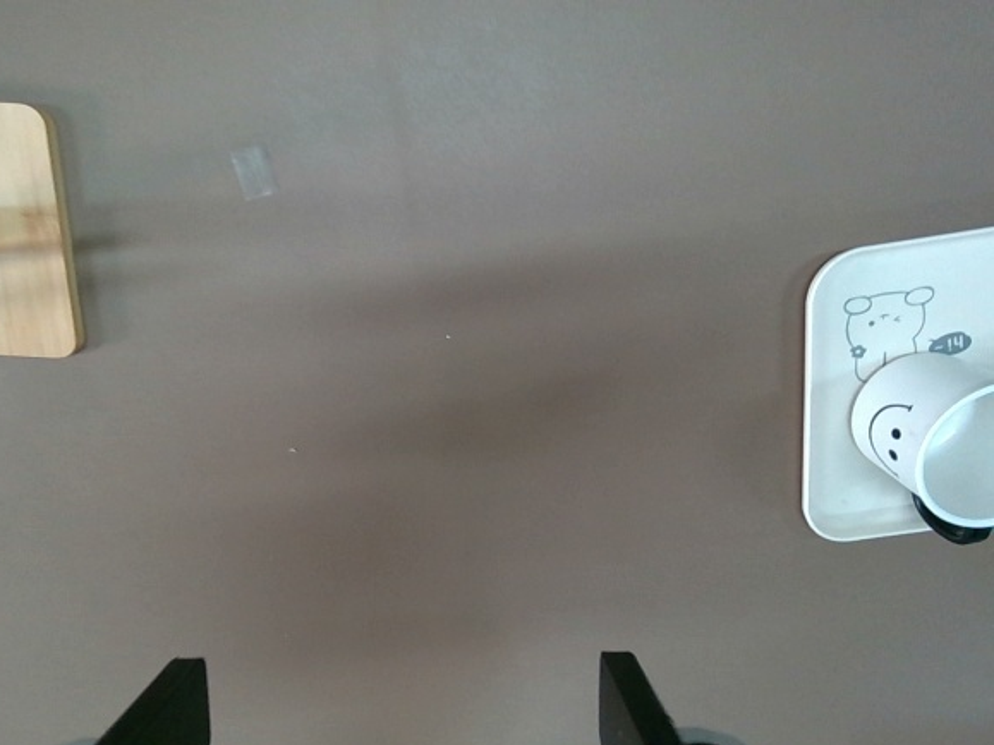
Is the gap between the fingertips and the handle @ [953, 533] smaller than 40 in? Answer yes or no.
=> yes
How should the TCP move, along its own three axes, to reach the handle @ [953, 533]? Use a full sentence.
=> Go 13.7 in to the right, 1.5 in down and 10.9 in forward.
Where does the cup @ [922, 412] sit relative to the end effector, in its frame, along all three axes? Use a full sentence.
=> I can touch the cup @ [922, 412] with my fingertips by moving 11.6 in to the right, 1.8 in up and 9.5 in forward.
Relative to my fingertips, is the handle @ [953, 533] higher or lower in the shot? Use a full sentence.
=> The handle @ [953, 533] is higher in the shot.
